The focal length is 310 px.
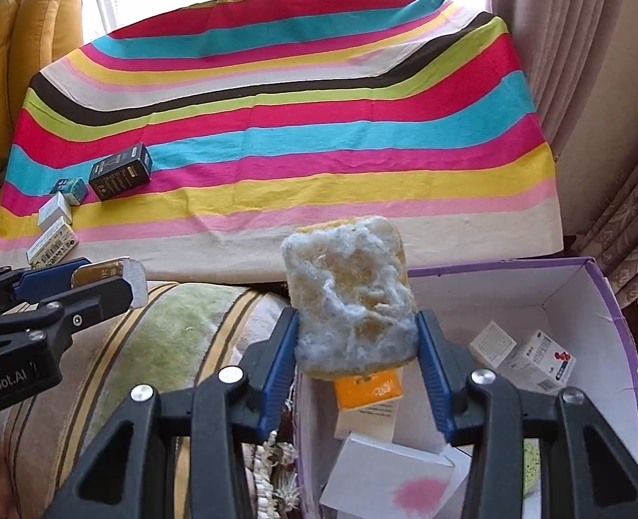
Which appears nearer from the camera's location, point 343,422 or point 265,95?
point 343,422

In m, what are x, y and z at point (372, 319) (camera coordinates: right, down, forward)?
(0.018, 0.021, 0.107)

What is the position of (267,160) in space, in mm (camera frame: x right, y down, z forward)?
(-62, -114, 353)

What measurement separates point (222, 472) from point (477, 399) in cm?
6.3

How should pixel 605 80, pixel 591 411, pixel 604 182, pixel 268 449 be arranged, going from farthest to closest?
pixel 604 182, pixel 605 80, pixel 268 449, pixel 591 411

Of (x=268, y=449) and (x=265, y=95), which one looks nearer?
(x=268, y=449)

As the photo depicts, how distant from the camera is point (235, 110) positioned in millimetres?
429

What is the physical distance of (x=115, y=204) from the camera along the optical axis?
13.22 inches

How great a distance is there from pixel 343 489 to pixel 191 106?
1.823 ft

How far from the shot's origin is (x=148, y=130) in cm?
42.6

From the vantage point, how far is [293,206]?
309mm

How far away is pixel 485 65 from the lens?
326mm

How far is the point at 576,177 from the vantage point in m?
0.64

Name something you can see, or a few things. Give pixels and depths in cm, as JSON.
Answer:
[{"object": "open box", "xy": [618, 324], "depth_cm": 19.9}, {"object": "cartons", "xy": [537, 357], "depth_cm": 26.1}, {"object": "sponge", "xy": [351, 297], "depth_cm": 11.2}]

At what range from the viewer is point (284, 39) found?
1.803ft

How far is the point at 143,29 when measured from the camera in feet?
1.69

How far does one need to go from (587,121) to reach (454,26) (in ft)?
1.41

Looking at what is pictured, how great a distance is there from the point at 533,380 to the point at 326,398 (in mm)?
231
